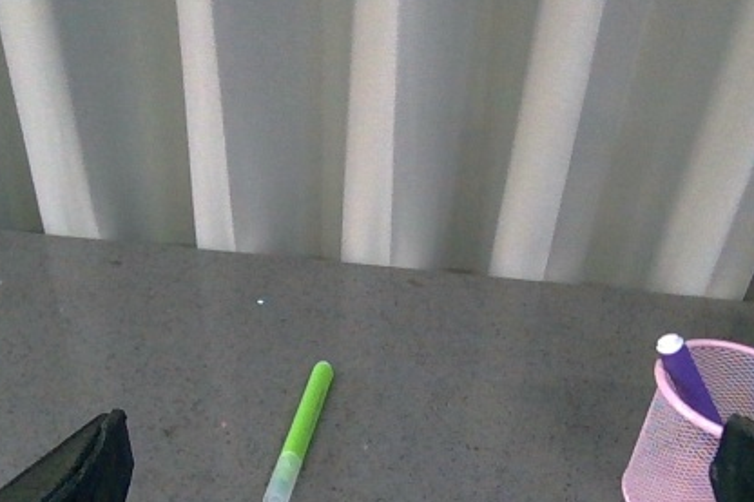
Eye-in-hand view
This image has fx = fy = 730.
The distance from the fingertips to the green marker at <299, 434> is 39 centimetres.
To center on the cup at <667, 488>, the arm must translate right.
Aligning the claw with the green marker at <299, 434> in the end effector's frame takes 4 centimetres left and 25 centimetres down.
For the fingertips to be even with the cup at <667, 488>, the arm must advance 23 centimetres.
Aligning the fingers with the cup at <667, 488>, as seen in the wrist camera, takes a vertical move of 24 centimetres down.
